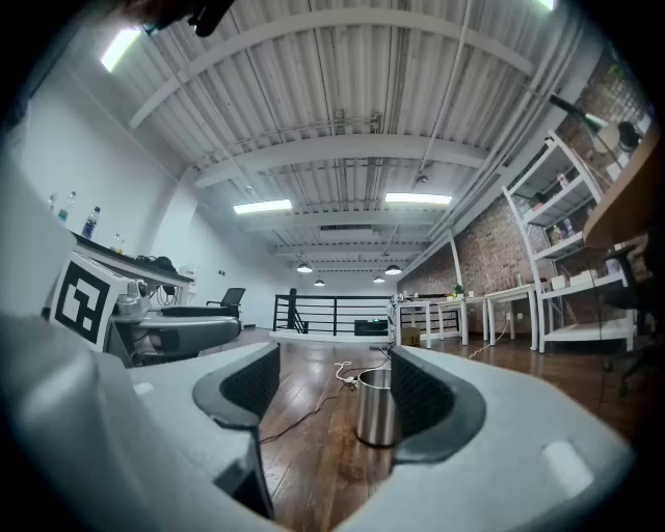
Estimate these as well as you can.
What is the depth value of the point at 250,310?
(A) 664 cm
(B) 263 cm
(C) 1056 cm
(D) 418 cm

D

Is the point at 463,240 set back farther from the camera than the point at 200,190?
(A) No
(B) Yes

B

Tell me the distance from the camera to the point at 403,203.
(A) 325 cm
(B) 43 cm
(C) 84 cm
(D) 165 cm

A

Calculate the distance from the point at 463,240 to the point at 250,310.
(A) 583 cm
(B) 1063 cm
(C) 320 cm

A

Which of the point at 392,250 and the point at 320,124 is at the greater distance from the camera?
(A) the point at 392,250
(B) the point at 320,124

A

